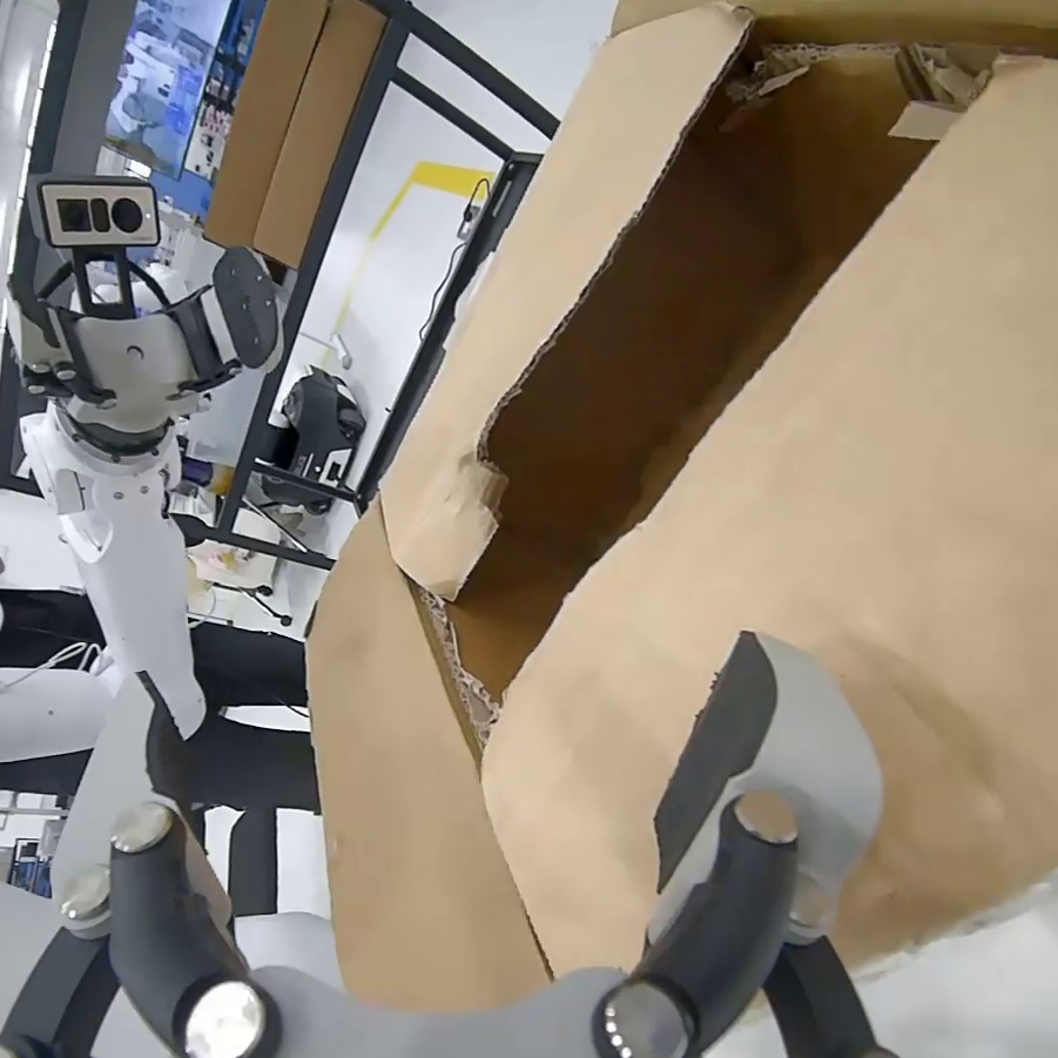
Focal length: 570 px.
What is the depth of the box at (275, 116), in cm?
69.7
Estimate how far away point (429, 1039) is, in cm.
5.7
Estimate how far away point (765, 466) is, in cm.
13.6
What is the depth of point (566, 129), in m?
0.241
